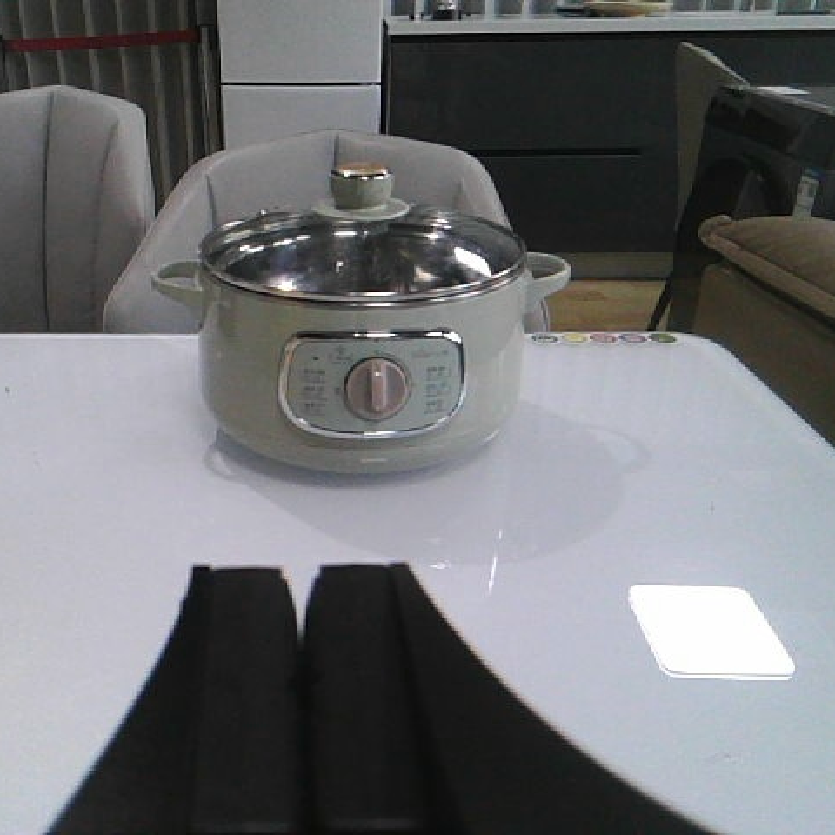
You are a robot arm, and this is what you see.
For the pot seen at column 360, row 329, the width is 268 mm.
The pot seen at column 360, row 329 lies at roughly 535 mm from the camera.
